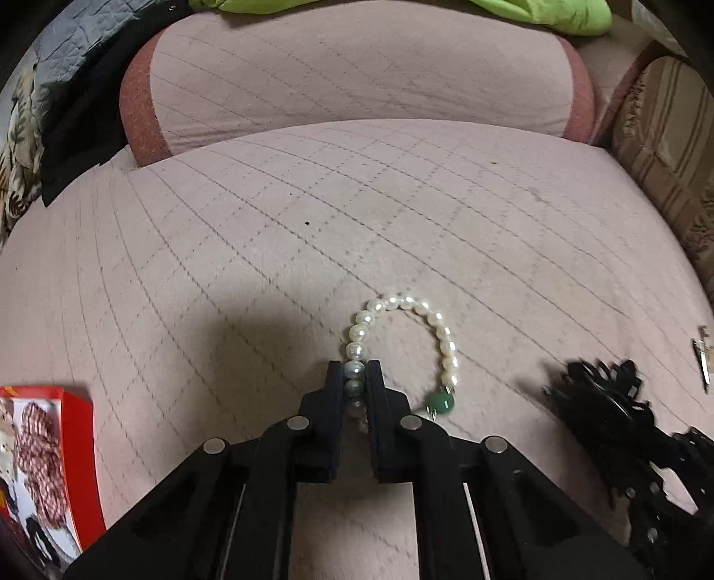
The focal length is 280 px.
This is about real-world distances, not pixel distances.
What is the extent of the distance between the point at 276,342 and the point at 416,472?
98 millimetres

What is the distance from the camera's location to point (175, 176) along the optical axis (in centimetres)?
23.2

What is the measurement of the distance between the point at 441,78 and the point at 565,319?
316mm

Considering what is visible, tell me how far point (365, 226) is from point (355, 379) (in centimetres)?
10.1

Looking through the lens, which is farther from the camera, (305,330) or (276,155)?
(276,155)

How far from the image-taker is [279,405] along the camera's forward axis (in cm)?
12.2

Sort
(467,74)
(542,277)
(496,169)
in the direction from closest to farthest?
(542,277) → (496,169) → (467,74)

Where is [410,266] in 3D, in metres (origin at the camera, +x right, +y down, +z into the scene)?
(0.033, -0.019, 0.160)

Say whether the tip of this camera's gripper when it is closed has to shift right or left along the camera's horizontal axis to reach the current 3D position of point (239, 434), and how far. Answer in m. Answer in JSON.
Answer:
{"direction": "left", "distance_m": 0.056}

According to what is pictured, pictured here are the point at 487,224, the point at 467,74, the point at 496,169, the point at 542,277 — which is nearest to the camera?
the point at 542,277

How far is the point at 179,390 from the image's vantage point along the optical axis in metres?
0.12

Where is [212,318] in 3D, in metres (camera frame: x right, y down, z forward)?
(-0.083, 0.011, 0.145)

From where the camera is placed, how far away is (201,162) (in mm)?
242

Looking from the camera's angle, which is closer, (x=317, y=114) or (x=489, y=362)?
(x=489, y=362)

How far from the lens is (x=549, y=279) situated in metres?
0.15

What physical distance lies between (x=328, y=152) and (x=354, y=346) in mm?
187

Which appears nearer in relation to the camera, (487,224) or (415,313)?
(415,313)

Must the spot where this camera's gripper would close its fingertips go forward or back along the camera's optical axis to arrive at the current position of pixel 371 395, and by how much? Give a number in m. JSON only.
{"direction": "back", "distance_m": 0.039}

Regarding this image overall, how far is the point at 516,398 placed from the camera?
12.1cm

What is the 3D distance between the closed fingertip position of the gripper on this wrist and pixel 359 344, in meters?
0.01

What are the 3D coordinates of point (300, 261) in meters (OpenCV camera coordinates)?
(-0.033, -0.022, 0.163)

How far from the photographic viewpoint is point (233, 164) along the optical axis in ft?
0.75

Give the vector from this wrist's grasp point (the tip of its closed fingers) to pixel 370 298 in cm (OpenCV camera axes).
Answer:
(0.8, -3.5, 1.9)

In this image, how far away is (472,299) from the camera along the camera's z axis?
0.489 feet

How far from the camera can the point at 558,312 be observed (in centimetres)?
14.3

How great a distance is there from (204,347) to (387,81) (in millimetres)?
340

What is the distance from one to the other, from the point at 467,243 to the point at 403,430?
137 millimetres
